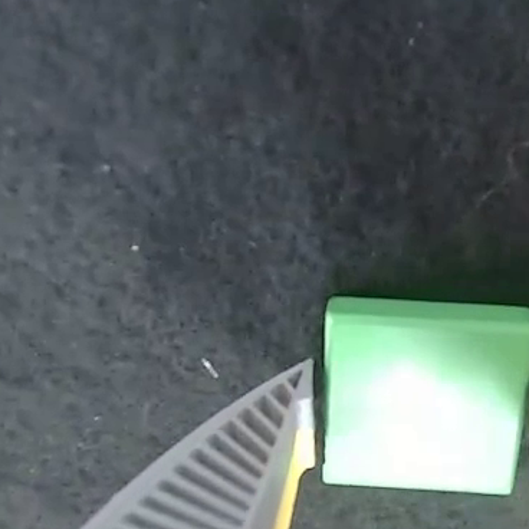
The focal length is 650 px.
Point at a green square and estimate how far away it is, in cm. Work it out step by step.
Location: (427, 377)
Edge pixels: (326, 389), (523, 401)
Apparent span = sqrt((523 - 326)^2 + (401 - 389)^2) = 197 px
Physical span: about 3.4 cm
Distance from the camera = focal length * physical span / apparent span = 650 * 3.4 / 197 = 11.2 cm
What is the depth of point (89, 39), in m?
0.106
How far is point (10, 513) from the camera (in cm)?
15.0
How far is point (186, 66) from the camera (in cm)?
10.6
